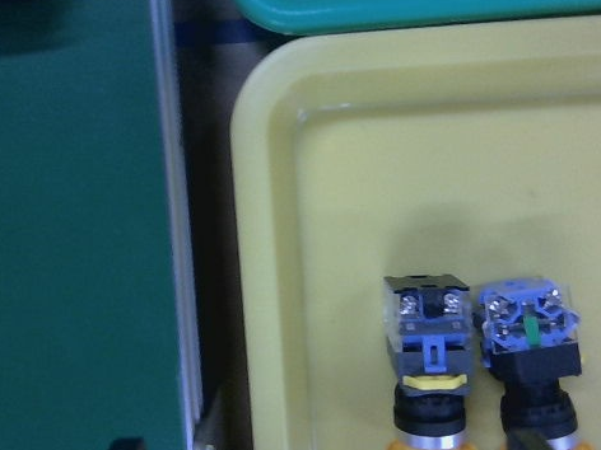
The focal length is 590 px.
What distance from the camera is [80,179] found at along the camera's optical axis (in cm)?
19.0

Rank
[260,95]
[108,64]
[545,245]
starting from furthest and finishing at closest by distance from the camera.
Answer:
[545,245] → [260,95] → [108,64]

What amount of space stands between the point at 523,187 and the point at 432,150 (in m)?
0.04

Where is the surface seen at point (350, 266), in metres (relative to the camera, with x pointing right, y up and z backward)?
(0.022, -0.018, -0.261)

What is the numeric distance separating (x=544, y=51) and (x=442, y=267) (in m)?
0.10

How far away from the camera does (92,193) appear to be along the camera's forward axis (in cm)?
19.0

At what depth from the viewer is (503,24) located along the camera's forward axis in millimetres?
222

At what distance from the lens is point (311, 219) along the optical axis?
0.26m

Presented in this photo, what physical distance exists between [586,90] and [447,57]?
68mm

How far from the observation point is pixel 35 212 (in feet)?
0.63

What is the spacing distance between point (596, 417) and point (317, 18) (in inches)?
8.26

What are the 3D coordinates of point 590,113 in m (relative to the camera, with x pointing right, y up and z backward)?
(0.120, 0.046, -0.251)

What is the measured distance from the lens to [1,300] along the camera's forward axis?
19.4 cm

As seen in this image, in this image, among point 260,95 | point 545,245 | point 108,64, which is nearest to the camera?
point 108,64

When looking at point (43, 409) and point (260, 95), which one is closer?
point (43, 409)

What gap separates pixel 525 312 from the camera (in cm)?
23.6

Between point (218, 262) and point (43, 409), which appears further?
point (218, 262)

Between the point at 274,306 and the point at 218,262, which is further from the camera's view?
the point at 218,262

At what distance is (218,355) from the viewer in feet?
0.88

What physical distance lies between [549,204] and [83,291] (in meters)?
0.19

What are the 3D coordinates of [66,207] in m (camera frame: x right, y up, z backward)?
(-0.076, 0.006, -0.191)

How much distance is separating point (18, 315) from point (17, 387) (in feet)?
0.08

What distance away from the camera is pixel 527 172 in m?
0.26
